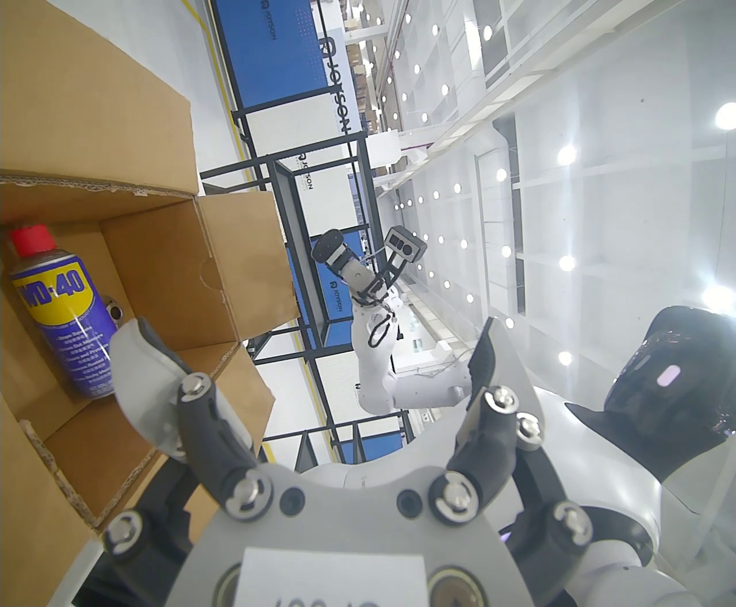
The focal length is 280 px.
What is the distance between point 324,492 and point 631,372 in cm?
58.6

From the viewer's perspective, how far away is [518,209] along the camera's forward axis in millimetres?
5393

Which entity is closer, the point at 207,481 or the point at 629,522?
the point at 207,481

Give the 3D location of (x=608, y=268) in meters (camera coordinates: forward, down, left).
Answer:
(4.101, -0.620, -4.006)

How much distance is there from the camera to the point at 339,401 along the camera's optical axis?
3636 millimetres

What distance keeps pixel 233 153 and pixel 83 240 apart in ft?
8.834

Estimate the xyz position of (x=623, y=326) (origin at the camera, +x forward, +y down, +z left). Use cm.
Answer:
(404.3, 27.6, -421.2)

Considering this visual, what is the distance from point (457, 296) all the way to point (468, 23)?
5.445 m

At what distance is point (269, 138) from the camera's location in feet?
9.105

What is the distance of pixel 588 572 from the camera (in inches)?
10.66

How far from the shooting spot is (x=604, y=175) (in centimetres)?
388.4

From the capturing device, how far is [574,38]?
3309 mm

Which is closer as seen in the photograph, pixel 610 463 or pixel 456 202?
pixel 610 463

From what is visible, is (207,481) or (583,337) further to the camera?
(583,337)

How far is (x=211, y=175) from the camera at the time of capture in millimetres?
991

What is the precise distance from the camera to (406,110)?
639.4cm

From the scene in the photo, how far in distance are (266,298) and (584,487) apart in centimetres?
52.3

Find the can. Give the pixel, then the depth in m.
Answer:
(63, 315), 0.265 m
